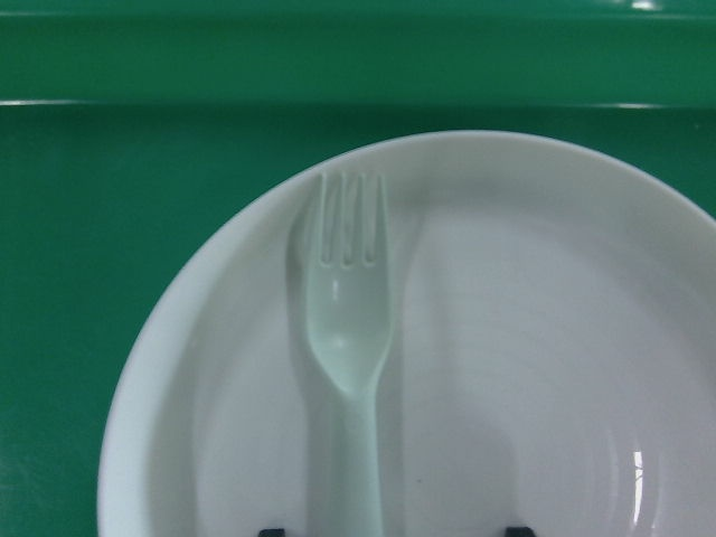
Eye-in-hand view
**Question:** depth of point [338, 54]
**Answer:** approx. 13.2 cm

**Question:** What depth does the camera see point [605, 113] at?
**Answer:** approx. 14.9 cm

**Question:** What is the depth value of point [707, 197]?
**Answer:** approx. 14.8 cm

